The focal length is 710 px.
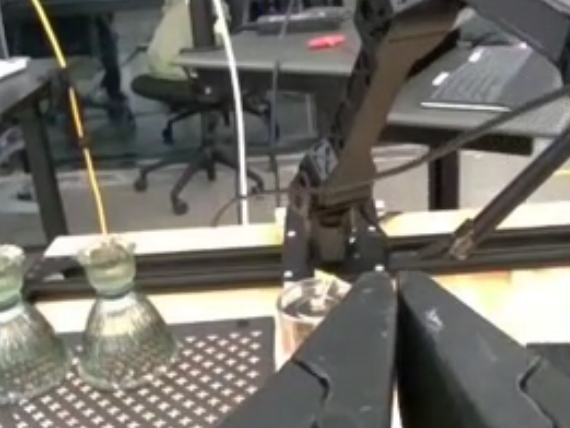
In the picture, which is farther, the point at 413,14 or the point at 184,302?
the point at 184,302

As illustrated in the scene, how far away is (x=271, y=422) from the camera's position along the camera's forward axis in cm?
6.3

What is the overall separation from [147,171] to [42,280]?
2414 mm

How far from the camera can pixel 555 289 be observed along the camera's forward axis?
2.526 ft

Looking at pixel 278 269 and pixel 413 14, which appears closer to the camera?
pixel 413 14

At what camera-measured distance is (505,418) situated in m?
0.063

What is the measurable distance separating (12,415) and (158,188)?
276.6 cm

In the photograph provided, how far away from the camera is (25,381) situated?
481mm

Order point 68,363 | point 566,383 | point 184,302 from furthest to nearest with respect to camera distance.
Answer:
point 184,302 → point 68,363 → point 566,383

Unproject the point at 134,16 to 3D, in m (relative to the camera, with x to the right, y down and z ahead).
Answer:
(-0.699, -0.923, 3.291)

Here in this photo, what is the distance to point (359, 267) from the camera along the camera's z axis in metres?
0.798

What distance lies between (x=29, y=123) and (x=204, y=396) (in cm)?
187.4

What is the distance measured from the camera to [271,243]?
91.8 centimetres

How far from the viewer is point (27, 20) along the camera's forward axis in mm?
3160

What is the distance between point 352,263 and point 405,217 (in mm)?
193

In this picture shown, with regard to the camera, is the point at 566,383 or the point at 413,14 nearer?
the point at 566,383

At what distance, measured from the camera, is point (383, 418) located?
0.064m

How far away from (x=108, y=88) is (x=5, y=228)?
0.911 m

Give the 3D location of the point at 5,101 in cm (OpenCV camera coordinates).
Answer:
(-73.0, -29.7, 187.6)

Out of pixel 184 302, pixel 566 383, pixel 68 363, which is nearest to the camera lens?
pixel 566 383

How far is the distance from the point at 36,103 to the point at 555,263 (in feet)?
5.482

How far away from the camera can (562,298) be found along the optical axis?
75.5cm

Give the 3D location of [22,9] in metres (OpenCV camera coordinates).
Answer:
(-1.156, -0.906, 3.141)
